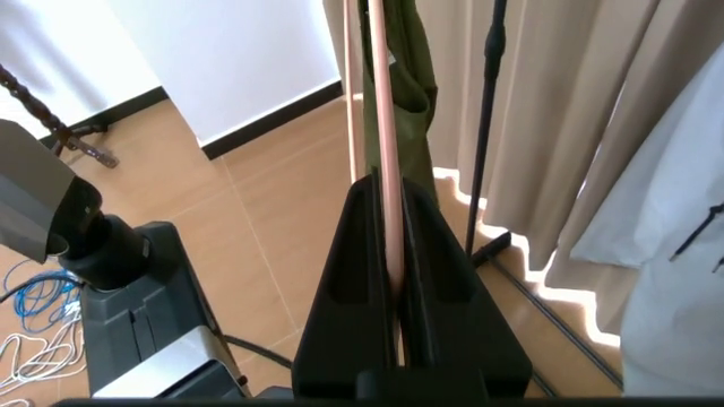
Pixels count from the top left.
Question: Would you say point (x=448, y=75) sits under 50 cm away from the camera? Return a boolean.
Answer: False

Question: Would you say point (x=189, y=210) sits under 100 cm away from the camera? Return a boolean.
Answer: False

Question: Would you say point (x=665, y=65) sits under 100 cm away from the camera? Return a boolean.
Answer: True

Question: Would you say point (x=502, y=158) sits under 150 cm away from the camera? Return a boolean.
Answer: True

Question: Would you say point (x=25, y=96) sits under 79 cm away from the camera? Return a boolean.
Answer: False

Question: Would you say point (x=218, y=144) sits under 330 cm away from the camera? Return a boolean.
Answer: True

